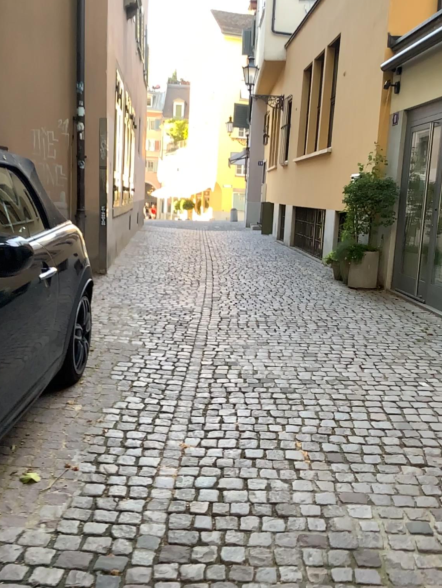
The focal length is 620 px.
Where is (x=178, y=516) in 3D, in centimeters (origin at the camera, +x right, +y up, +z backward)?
(-17, -88, -247)

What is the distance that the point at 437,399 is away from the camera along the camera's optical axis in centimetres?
380

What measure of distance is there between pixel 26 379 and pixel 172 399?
1.23m

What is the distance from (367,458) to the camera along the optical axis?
3.00 meters

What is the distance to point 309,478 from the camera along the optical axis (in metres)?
2.79

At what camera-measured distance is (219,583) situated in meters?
2.05

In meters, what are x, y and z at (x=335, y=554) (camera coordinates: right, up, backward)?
(0.41, -0.93, -2.22)

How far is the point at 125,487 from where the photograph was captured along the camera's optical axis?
268 cm

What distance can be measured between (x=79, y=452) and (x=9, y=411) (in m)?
0.53

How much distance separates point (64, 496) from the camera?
2.58 metres

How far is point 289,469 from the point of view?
288cm

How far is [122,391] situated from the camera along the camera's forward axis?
3908mm

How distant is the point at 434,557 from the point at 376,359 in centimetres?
257

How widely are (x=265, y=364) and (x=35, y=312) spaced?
7.16ft

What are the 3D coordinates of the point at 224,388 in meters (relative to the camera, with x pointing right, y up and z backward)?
(0.03, -0.61, -4.04)

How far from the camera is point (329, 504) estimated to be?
101 inches
